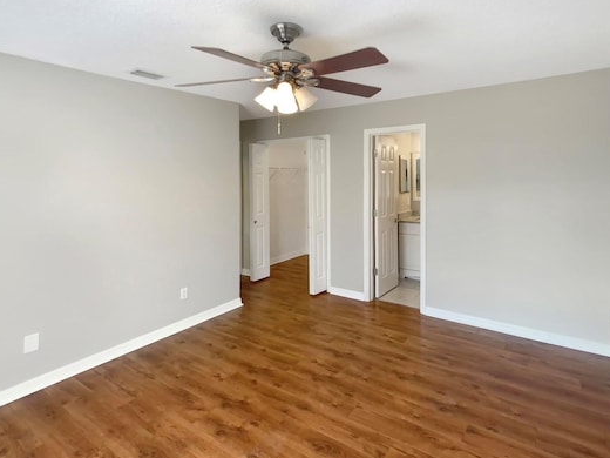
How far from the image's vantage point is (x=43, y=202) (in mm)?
2794

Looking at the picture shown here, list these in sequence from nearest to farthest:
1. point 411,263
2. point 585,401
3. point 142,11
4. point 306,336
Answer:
point 142,11 < point 585,401 < point 306,336 < point 411,263

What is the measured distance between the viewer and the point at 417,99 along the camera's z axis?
3836 mm

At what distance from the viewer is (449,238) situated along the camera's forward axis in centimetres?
376

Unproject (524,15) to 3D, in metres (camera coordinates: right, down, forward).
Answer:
(1.23, -1.18, 1.94)

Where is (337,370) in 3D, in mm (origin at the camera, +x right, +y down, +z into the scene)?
(269, 1150, 2907)

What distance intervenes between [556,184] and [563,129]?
48 cm

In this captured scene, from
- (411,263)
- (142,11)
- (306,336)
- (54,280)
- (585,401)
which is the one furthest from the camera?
(411,263)

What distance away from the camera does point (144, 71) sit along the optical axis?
299 centimetres

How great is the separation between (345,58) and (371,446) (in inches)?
84.0

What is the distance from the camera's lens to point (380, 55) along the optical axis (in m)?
1.74

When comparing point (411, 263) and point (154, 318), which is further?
point (411, 263)

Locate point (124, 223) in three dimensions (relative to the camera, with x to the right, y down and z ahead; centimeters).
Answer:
(-159, -5, 330)

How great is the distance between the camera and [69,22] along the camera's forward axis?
2122 mm

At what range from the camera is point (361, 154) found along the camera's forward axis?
4.33m

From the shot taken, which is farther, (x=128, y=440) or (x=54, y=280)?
(x=54, y=280)

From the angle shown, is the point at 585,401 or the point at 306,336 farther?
the point at 306,336

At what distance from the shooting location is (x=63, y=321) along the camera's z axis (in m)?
2.95

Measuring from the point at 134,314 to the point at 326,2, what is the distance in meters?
3.02

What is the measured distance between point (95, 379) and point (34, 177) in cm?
159

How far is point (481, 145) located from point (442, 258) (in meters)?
1.24

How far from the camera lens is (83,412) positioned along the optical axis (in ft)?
8.16

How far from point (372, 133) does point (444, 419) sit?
307 centimetres
